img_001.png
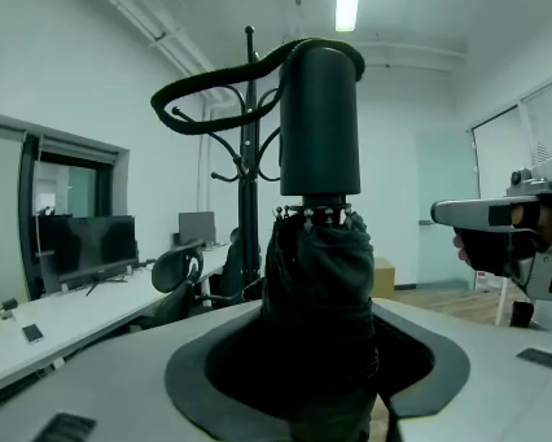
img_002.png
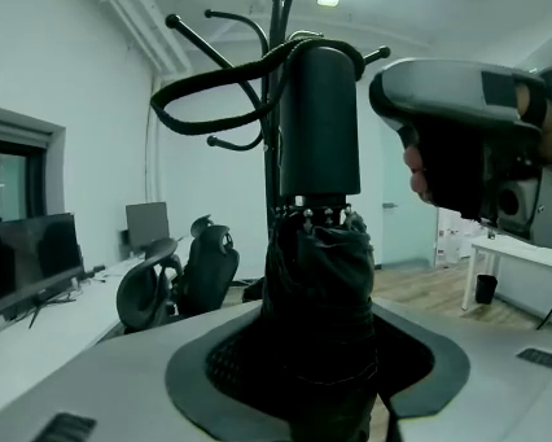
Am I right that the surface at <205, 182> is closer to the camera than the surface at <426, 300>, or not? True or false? False.
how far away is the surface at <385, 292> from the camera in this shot Around 2.20 m.
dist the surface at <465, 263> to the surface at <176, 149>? Around 4.84 m.
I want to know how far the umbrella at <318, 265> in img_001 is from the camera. Around 0.07 m.
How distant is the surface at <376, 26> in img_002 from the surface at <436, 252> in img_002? Around 3.70 m.
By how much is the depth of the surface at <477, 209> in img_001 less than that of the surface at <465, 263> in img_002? 2.25 m.
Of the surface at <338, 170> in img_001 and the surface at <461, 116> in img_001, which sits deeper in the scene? The surface at <461, 116> in img_001.
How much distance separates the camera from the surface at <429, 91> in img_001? Around 2.13 m.
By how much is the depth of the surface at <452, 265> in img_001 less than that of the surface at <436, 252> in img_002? 0.39 m.
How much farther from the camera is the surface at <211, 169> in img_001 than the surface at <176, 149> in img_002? 0.51 m.
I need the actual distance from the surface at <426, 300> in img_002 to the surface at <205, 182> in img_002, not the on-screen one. Around 3.12 m.
